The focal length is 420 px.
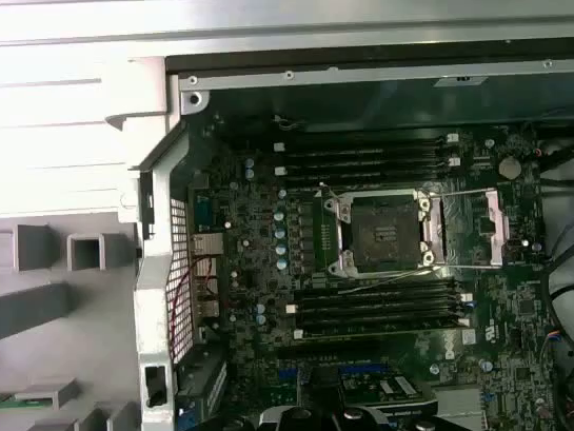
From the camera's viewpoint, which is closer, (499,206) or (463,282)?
(499,206)

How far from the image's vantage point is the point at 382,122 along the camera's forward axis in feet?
1.16

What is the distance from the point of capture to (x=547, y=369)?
35.9cm

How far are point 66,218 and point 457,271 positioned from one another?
0.35m

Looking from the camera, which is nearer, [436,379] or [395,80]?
[395,80]

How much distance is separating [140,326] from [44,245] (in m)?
0.22

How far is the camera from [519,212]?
366mm

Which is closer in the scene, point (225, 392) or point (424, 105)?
point (424, 105)

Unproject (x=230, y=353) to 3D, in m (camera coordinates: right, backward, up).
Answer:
(-0.049, -0.358, -0.118)

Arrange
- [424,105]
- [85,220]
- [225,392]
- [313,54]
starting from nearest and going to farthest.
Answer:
[313,54] → [424,105] → [225,392] → [85,220]

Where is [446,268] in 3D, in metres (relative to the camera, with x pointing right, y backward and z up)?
(0.139, -0.362, -0.046)

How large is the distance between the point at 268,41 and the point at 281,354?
0.926 feet

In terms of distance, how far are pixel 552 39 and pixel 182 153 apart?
20.6 cm

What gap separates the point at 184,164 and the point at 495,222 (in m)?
0.23

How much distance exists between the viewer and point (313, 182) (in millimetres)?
363

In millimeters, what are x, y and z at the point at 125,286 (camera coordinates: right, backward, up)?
(-144, -375, -63)

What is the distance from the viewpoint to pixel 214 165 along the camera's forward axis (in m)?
0.36

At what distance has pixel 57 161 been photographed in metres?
0.38

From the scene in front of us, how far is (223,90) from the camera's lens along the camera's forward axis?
0.22 metres

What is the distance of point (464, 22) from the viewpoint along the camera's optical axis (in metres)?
0.39

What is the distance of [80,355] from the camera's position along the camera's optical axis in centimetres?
37.1

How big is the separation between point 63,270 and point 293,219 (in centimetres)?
21.1

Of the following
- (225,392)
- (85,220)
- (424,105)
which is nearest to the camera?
(424,105)
